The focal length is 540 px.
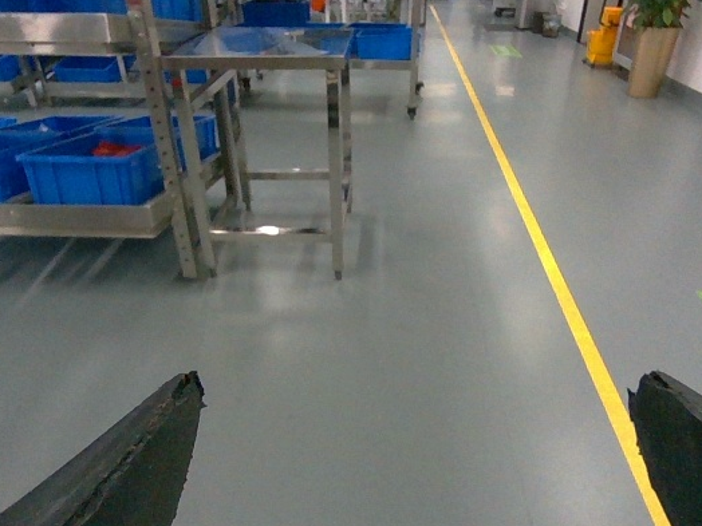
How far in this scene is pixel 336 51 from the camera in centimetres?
164.2

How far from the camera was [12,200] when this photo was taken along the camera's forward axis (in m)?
1.76

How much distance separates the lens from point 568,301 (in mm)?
1856

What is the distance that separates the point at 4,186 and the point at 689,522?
2069 mm

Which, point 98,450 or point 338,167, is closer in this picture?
point 98,450

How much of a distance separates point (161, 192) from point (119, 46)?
542 mm

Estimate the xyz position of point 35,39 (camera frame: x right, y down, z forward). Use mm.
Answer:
(-823, -585, 1426)

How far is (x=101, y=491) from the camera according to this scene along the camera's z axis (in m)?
0.07

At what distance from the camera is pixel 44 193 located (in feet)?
5.62

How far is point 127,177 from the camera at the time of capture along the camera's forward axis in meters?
1.67

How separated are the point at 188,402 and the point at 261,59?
163.0 cm

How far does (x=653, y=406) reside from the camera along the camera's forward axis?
0.09 metres

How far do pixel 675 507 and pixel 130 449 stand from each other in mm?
87

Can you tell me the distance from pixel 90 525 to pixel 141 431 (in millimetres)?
16

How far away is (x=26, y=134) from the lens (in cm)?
210.2

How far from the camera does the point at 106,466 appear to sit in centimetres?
7.3

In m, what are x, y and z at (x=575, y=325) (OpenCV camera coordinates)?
(0.730, 0.206, 1.732)

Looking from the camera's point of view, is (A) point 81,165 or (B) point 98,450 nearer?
(B) point 98,450

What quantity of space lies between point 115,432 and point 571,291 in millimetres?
2017

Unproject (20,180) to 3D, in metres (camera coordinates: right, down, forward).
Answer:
(-1.105, -0.278, 1.826)
